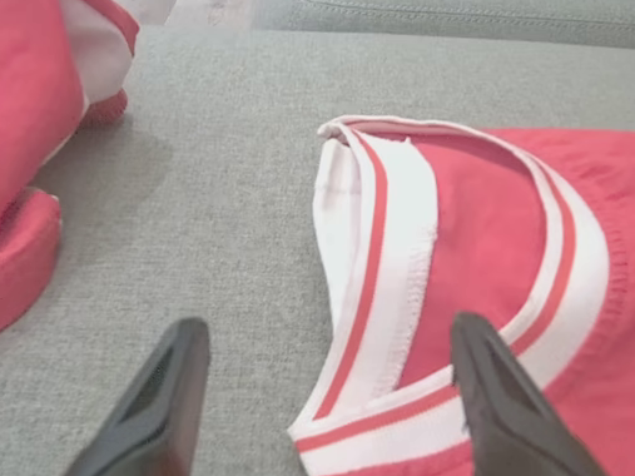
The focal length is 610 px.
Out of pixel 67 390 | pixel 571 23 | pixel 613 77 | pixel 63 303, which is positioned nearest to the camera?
pixel 67 390

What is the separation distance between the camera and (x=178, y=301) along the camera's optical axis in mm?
205

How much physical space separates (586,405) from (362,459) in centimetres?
5.8

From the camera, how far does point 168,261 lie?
219 mm

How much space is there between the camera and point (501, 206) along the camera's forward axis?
7.44 inches

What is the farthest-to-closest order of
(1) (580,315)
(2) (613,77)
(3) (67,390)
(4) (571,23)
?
(4) (571,23) > (2) (613,77) > (3) (67,390) > (1) (580,315)

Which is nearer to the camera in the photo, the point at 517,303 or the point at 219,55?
the point at 517,303

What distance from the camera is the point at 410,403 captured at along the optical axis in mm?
151

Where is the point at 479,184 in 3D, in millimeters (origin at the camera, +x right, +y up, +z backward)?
(51, 17, -195)

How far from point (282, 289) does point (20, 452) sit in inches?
3.65

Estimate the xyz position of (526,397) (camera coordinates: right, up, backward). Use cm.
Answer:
(2.9, -2.2, -8.2)

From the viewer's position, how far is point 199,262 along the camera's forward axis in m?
0.220

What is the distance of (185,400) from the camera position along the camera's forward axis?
8.7 centimetres

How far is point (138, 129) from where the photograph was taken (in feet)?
0.952

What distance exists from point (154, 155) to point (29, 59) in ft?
0.234

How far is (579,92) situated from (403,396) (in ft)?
0.826

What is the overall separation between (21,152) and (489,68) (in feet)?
0.874

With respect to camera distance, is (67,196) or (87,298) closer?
(87,298)

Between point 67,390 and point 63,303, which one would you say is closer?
point 67,390

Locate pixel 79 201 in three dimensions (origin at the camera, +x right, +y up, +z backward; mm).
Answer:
(-94, 14, -244)

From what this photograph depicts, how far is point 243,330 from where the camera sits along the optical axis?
19.7 cm

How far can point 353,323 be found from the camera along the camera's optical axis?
0.540 feet

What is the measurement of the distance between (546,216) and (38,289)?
163 millimetres
